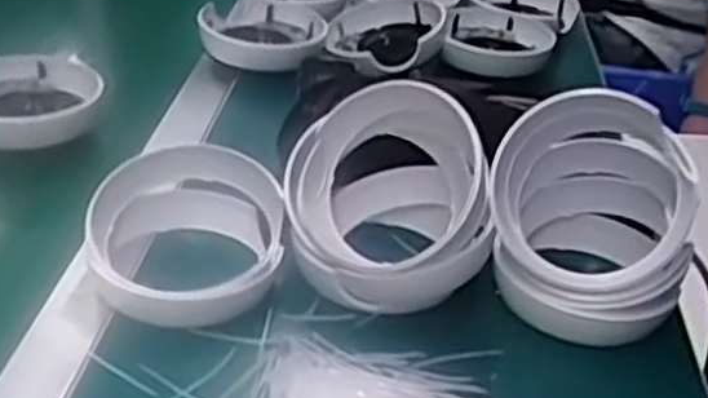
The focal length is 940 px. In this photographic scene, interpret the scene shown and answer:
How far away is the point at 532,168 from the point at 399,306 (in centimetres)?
12.8

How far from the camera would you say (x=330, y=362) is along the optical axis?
52.3 centimetres

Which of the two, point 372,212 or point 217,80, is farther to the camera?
point 217,80

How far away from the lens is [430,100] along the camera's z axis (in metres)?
0.57

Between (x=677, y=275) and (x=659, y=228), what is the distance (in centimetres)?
7.6

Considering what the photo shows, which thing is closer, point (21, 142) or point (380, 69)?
point (21, 142)

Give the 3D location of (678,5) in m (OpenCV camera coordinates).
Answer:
(0.486, -0.289, 1.390)

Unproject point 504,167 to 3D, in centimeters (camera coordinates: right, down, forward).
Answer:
(9.4, -2.0, 58.2)

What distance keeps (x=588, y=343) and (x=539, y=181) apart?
0.402 feet

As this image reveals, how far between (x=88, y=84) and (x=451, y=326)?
1.251 ft

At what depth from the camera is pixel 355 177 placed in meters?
0.65

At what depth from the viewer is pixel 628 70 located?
1.35 m

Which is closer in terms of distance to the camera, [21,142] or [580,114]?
[580,114]

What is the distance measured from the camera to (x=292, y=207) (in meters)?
0.57

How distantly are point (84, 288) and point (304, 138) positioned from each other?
16.7cm

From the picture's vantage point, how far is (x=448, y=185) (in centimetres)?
62.8

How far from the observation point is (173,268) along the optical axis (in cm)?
62.5

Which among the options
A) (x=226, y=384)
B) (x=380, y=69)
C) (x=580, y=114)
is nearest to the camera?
(x=226, y=384)

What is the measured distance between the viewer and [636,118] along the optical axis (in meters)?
0.56

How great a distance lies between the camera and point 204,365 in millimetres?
523

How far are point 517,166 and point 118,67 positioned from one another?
1.44 m

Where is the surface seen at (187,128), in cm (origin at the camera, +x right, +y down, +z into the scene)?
(-15.6, -6.6, 88.1)

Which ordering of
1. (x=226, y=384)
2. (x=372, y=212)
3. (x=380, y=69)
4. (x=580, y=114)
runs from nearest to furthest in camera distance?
1. (x=226, y=384)
2. (x=580, y=114)
3. (x=372, y=212)
4. (x=380, y=69)
